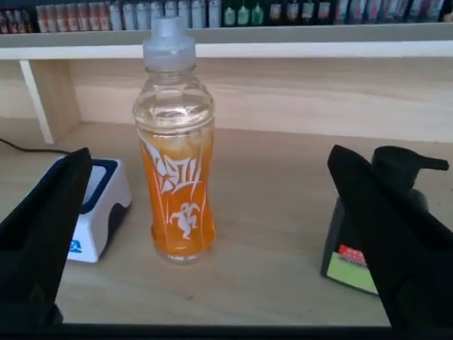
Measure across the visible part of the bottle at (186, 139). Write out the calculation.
Actual size ~ 6.3 cm
Edge pixels: (140, 142), (212, 138)
Size in pixels = sqrt((212 - 140)**2 + (142 - 138)**2) = 72 px
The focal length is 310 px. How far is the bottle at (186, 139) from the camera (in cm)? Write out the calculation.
Depth = focal length * actual size / size in pixels = 310 * 6.3 / 72 = 27.1 cm
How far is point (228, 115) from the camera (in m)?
0.585
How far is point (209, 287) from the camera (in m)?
0.311
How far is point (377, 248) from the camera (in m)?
0.091
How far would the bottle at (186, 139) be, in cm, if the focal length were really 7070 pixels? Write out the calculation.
Depth = focal length * actual size / size in pixels = 7070 * 6.3 / 72 = 618.6 cm
